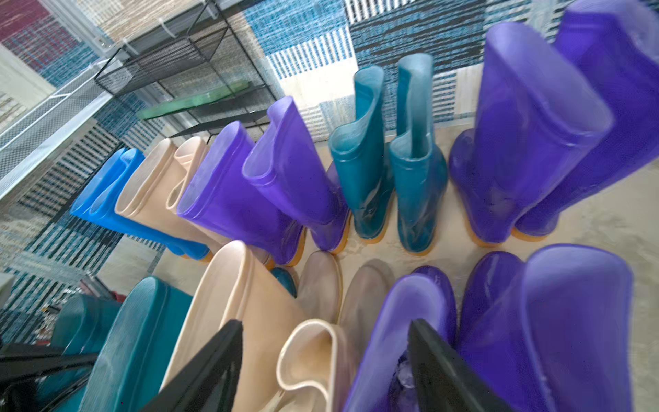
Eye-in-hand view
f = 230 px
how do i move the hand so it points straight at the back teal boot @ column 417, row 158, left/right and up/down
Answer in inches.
right by 3.5 inches; up by 0.9 inches
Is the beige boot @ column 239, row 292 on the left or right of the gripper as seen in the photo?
left
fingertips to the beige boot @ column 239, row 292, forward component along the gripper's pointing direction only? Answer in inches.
3.5 inches
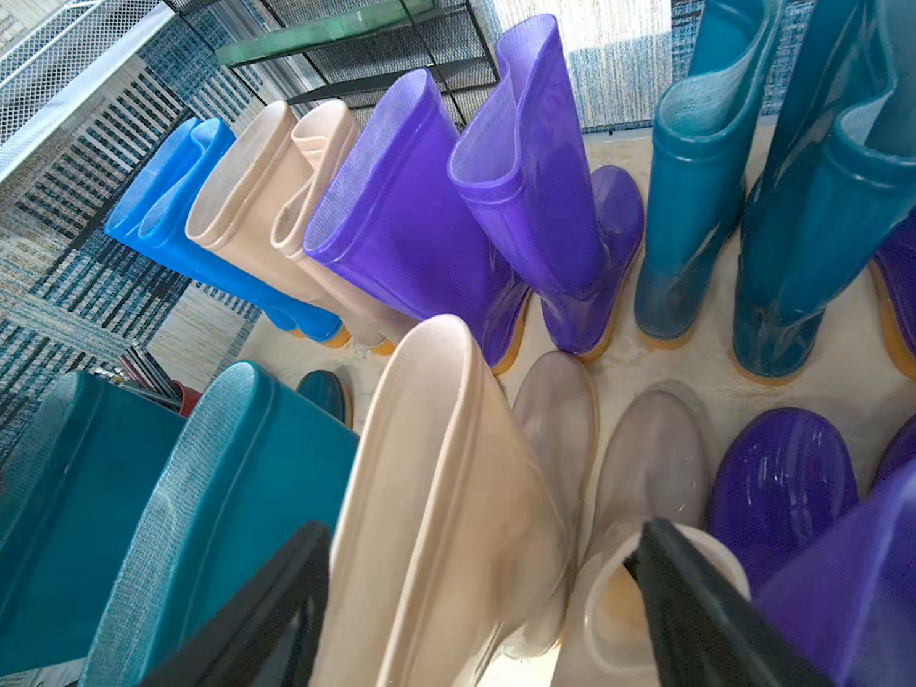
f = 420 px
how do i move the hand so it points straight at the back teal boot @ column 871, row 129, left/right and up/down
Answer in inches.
right by 6.3 inches; up by 2.9 inches
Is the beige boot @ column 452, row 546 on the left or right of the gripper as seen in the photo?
left
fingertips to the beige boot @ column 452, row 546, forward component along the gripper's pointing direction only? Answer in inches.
1.9 inches
